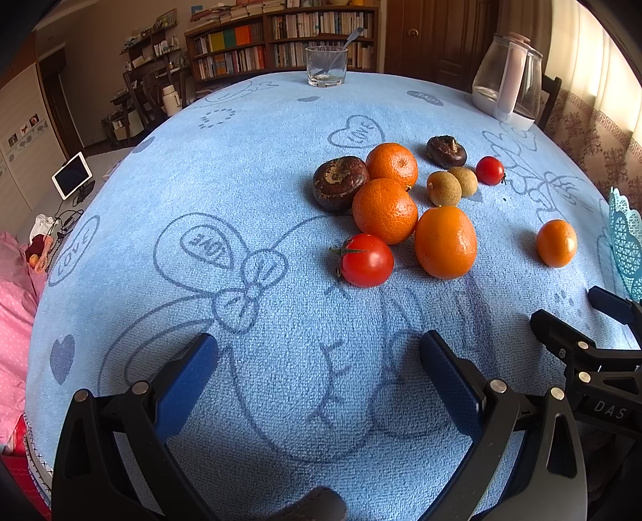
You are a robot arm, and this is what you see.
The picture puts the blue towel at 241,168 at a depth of 0.20 m.
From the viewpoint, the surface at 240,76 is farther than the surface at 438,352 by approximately 1.55 m.
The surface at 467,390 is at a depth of 0.06 m.
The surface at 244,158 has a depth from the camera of 0.20 m.
